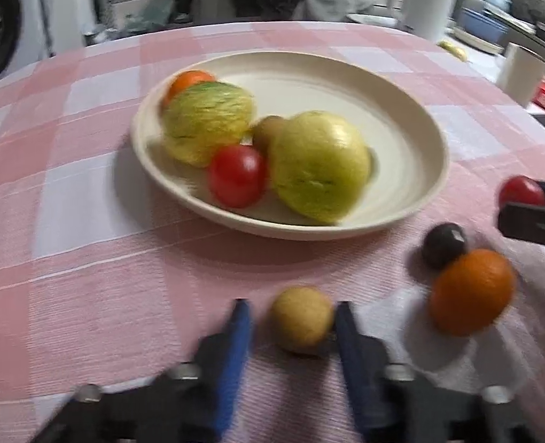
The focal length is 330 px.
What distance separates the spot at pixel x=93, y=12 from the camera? Around 158.2 centimetres.
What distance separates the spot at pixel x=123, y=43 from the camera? Around 40.4 centimetres.
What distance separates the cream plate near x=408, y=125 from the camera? Around 26.2 centimetres.
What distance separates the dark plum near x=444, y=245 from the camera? Around 17.0 centimetres.
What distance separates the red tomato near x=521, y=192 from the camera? Around 14.5 centimetres.
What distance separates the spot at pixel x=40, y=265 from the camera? Around 16.0 centimetres.
